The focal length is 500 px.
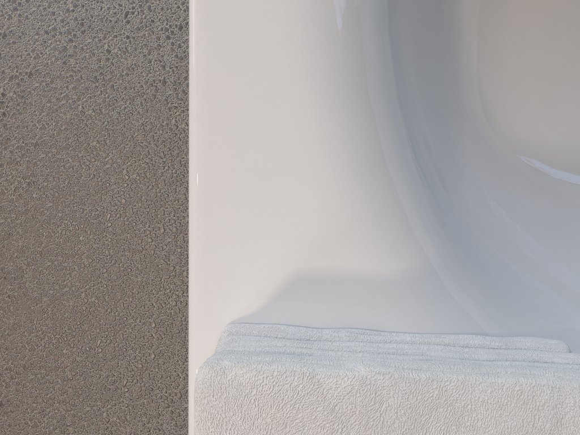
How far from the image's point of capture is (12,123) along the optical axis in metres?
0.96

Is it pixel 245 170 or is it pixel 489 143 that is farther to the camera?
pixel 489 143

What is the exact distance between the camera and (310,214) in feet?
1.49

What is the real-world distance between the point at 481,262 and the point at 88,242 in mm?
711

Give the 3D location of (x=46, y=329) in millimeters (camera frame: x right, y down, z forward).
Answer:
(-464, 224, 957)

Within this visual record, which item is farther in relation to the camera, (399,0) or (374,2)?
(399,0)

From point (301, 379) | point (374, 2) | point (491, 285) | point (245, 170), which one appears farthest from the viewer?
point (491, 285)

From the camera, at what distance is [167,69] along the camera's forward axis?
96 centimetres

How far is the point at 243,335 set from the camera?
43cm

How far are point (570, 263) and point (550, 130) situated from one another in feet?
0.97

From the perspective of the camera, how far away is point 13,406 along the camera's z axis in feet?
3.14

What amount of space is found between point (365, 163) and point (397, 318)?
145 mm

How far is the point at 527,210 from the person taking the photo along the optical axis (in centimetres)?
84

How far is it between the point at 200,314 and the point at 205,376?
13 cm

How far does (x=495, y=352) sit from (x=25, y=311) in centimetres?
87

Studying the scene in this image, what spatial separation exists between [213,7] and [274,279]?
253 mm

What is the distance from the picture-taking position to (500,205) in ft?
2.67

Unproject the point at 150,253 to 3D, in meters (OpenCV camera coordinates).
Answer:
(-0.27, 0.08, 0.96)

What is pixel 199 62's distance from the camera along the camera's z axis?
0.46m

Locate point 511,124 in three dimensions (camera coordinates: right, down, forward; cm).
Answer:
(41, -16, 93)

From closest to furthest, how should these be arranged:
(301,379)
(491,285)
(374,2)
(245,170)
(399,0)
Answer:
1. (301,379)
2. (245,170)
3. (374,2)
4. (491,285)
5. (399,0)

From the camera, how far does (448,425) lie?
12.8 inches

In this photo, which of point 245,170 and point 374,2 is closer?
point 245,170
